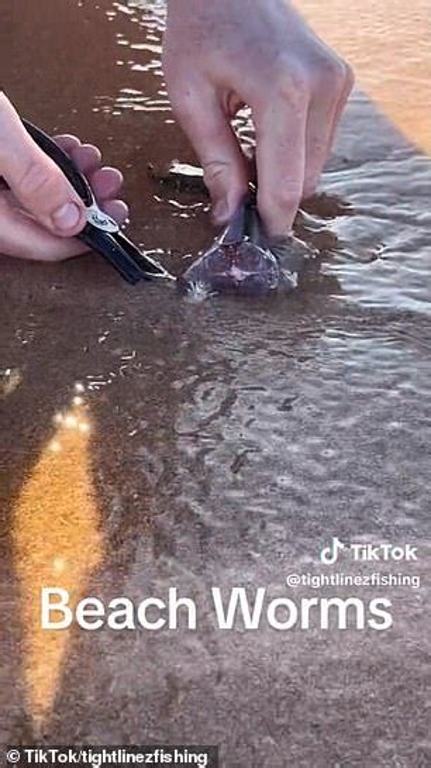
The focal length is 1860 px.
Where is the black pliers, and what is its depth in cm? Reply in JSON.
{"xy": [100, 220], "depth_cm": 84.6}
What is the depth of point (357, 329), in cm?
81.0
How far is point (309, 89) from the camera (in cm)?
82.8
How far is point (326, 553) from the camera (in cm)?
70.3
